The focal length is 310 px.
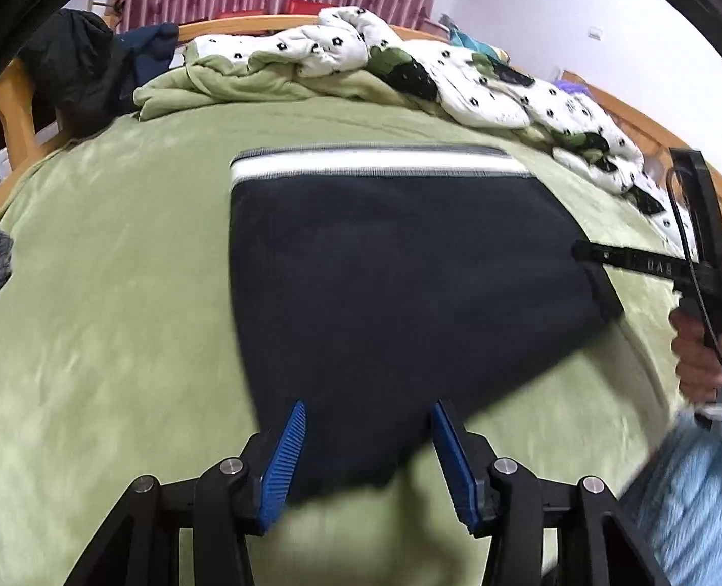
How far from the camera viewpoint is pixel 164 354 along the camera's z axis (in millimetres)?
154

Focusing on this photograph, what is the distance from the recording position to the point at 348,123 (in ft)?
1.683

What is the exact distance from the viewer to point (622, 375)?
19.9cm

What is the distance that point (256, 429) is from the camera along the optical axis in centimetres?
13.4

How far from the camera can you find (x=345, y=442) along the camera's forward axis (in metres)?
0.127

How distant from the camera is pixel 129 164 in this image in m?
0.346

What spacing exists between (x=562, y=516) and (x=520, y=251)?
0.674 ft

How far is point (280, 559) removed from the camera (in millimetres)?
93

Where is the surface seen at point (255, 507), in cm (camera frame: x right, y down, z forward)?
(-2.6, 5.1, 5.9)

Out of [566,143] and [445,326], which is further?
[566,143]

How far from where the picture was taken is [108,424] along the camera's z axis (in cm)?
11.7

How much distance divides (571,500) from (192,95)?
2.812 ft

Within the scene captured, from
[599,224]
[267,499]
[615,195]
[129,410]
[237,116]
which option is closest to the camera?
[267,499]

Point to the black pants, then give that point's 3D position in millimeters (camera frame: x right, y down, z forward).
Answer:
[388, 290], at (16, -2, 181)

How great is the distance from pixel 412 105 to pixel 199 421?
0.821m

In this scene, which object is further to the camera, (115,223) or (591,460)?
(115,223)

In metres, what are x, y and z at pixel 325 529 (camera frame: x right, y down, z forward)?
(-0.016, 0.102, 0.107)

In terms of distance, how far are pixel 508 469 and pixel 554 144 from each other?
39.62 inches

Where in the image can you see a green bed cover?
(95,280)
